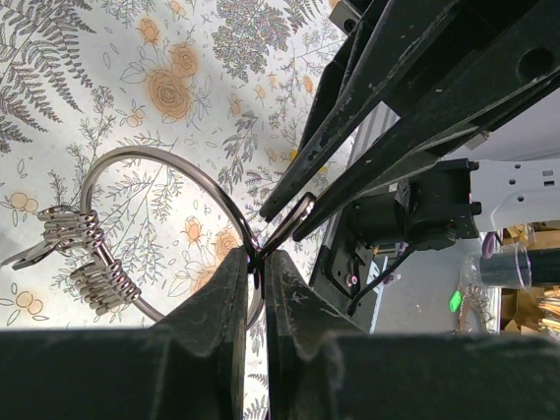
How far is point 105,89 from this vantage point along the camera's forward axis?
314 mm

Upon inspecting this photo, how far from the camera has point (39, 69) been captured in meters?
0.28

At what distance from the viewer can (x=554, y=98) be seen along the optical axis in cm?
67.1

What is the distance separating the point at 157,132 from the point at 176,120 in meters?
0.02

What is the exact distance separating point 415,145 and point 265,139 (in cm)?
33.0

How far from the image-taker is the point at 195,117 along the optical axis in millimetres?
376

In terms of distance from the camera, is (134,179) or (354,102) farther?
(134,179)

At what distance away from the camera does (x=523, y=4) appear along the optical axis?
0.399 ft

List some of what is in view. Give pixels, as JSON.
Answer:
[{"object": "keyring", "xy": [144, 166]}]

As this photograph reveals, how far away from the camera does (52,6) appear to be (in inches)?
11.52

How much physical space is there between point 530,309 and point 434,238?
10.019 feet

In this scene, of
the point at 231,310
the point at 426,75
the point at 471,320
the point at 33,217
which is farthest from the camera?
the point at 471,320

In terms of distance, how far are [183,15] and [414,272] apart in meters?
0.48

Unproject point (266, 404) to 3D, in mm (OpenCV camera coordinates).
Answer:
(-13, 176, 382)

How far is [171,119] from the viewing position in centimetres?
35.6

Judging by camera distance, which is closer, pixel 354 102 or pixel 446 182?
pixel 354 102

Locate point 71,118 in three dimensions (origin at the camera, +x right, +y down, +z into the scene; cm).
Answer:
(-14.6, -6.4, 29.0)

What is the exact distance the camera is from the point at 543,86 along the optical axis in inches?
5.06
